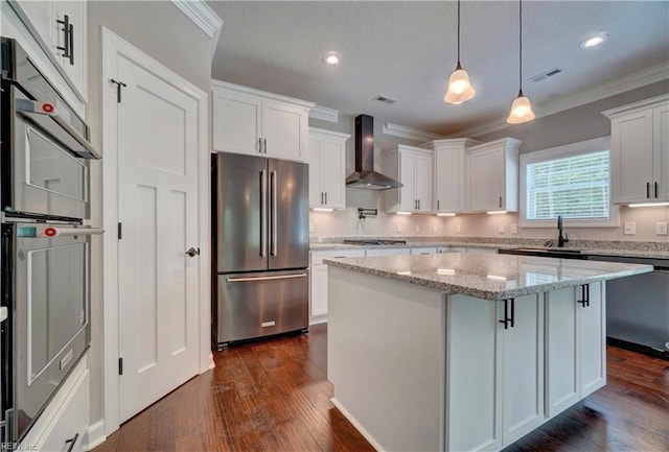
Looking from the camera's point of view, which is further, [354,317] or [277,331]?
[277,331]

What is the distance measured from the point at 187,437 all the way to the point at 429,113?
4410 millimetres

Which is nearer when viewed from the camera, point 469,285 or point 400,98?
point 469,285

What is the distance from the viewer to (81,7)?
1.46m

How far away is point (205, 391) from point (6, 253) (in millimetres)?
1650

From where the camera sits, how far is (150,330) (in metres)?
1.89

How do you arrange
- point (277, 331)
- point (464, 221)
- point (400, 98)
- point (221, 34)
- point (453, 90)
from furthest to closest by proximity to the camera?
1. point (464, 221)
2. point (400, 98)
3. point (277, 331)
4. point (221, 34)
5. point (453, 90)

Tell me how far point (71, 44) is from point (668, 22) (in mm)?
4042

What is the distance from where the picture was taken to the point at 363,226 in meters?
4.56

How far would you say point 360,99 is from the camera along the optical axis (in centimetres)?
389

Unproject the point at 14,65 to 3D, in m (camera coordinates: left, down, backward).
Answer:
(0.87, -0.44, -0.81)

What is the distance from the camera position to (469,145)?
4645 millimetres

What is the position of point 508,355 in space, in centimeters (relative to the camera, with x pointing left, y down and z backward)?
(-82, 61, -141)

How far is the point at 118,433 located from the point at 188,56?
2.45 meters

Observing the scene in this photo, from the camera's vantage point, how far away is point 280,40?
2.63 metres

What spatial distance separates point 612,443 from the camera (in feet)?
5.16

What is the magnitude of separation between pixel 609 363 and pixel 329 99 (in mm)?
3925

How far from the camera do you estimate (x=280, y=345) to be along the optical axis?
294 cm

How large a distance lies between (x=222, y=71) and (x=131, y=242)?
89.2 inches

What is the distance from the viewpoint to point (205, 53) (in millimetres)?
2375

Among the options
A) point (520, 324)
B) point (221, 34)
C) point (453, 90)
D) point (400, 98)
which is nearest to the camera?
point (520, 324)

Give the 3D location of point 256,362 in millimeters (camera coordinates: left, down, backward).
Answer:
(655, 1152, -2521)

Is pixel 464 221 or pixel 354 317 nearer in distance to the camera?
pixel 354 317
